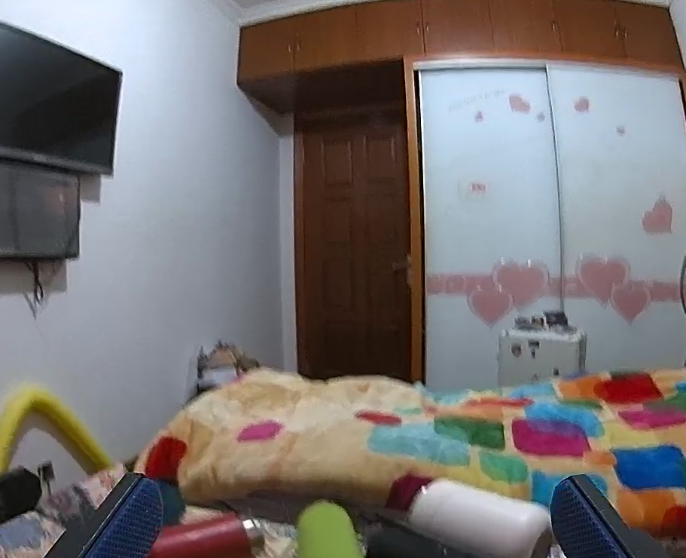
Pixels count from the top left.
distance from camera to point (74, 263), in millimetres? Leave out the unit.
1465

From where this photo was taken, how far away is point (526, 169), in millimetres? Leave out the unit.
2168

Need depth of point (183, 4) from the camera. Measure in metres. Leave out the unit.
2.027

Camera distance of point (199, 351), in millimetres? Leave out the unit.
2209

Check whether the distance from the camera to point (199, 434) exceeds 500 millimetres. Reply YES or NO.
YES

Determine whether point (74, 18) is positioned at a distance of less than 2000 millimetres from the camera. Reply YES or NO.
YES

